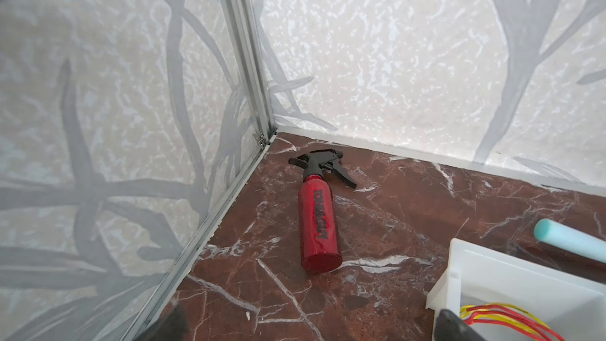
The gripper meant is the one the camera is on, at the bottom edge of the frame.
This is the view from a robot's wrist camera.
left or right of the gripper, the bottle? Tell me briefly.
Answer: Hmm, right.
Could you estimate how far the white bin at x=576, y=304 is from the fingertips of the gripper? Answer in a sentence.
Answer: It's 25.4 cm.
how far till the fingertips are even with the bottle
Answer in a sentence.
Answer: I'd say 18.0 cm.
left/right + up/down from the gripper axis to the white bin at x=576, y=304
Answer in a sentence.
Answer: Go 22.3 cm to the right and 9.2 cm down.
